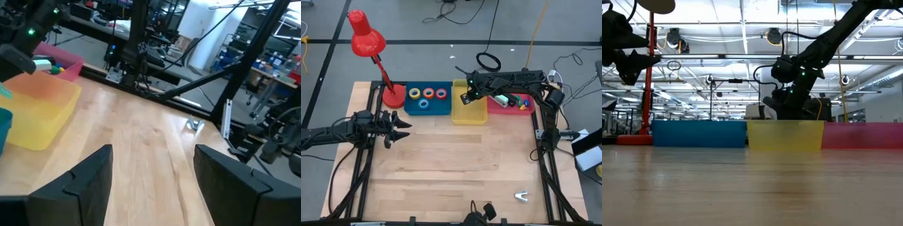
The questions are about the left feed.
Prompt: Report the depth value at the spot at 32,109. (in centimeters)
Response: 42

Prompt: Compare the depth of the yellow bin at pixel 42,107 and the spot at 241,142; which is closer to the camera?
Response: yellow bin at pixel 42,107

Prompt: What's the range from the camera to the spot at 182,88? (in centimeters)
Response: 77

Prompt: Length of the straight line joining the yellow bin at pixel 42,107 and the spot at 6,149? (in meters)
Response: 0.16

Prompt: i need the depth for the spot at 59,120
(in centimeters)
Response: 36

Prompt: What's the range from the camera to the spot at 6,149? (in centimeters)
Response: 30

